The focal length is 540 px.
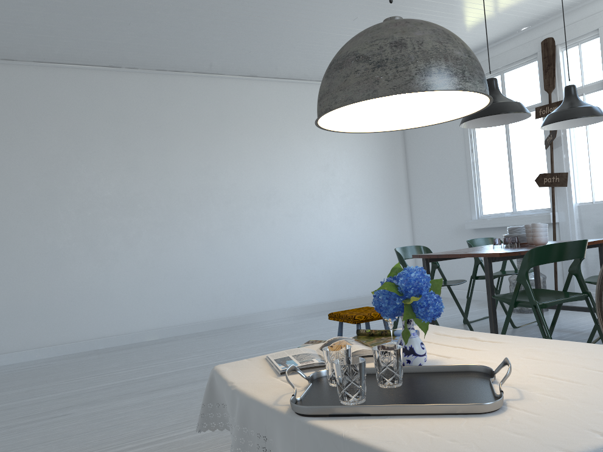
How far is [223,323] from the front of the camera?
7.71 metres

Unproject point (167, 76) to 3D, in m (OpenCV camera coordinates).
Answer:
(-1.87, -2.09, 7.59)

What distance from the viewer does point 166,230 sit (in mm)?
7439

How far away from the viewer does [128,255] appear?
7.18 m

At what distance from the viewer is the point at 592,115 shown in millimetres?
5398

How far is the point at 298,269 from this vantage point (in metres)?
8.36

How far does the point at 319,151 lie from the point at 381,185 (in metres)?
1.30

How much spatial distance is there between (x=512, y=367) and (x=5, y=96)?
6.81m

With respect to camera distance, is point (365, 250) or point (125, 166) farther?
point (365, 250)

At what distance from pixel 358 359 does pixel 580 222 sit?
6.14 m

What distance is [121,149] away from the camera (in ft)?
23.7

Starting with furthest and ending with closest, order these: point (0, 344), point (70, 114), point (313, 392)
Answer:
point (70, 114), point (0, 344), point (313, 392)

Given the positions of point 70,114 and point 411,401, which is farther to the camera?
point 70,114

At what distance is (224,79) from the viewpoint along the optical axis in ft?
26.2

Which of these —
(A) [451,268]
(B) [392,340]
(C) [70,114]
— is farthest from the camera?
(A) [451,268]

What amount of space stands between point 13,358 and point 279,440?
19.8ft

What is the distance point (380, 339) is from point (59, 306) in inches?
220

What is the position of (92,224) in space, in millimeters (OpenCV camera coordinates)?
(-2699, -23, 6998)

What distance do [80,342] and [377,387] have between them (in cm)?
608

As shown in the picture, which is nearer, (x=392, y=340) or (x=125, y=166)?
(x=392, y=340)

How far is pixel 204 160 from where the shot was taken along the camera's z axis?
7760 millimetres

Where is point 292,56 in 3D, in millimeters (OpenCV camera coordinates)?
(-116, -2320, 7455)

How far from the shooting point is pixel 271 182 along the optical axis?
8.23m
